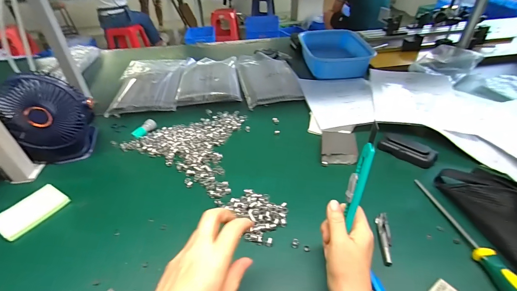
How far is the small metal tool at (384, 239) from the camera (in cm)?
39.6
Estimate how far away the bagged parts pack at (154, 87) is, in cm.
84.0
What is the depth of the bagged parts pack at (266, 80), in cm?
86.5
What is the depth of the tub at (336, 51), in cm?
93.4
